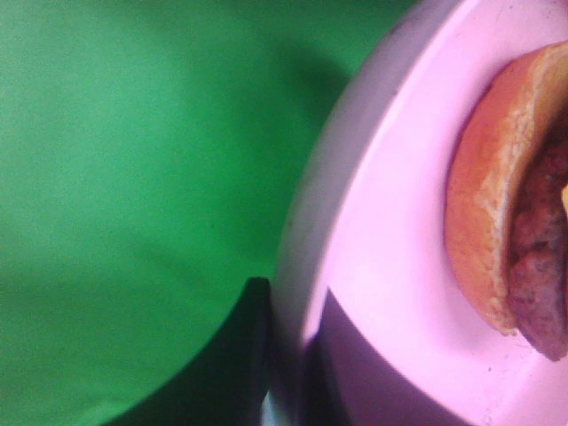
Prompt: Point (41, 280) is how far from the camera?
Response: 0.168 metres

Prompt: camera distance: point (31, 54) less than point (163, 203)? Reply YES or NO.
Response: YES

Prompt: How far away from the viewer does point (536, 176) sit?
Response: 0.149 metres

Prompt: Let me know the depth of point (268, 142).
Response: 0.226 metres

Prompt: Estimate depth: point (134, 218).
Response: 0.185 metres

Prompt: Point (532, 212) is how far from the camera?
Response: 0.146 metres

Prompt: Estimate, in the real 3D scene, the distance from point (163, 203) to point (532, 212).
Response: 0.141 metres

